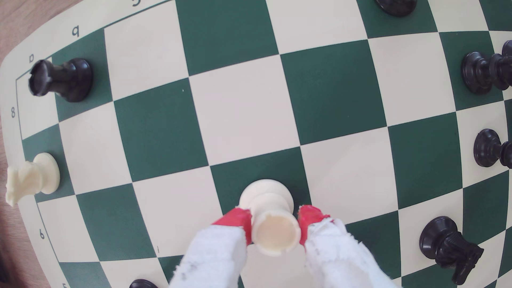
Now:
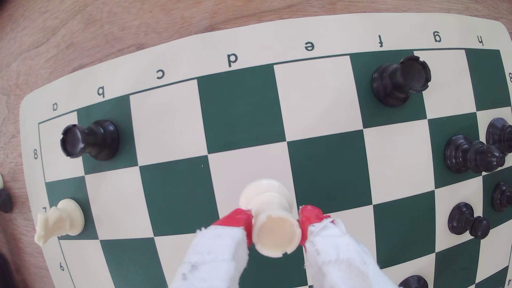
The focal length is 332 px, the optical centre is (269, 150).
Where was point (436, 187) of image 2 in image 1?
[457, 109]
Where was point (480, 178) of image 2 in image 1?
[501, 103]
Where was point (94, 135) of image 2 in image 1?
[63, 71]
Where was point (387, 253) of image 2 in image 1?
[408, 189]
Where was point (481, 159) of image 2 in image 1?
[504, 70]
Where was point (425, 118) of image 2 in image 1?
[435, 30]
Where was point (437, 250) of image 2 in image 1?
[464, 185]
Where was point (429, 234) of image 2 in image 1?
[454, 165]
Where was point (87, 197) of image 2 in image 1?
[62, 148]
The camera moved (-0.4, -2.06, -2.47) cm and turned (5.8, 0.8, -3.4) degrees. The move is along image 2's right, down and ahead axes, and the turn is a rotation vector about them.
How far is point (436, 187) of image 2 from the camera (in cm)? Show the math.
In image 1: (457, 109)
Lens distortion: too large to triangulate
Depth by eye ≈ 15.3 cm
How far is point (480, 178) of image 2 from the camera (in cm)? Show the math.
In image 1: (501, 103)
Lens distortion: too large to triangulate
Depth by eye ≈ 15.3 cm
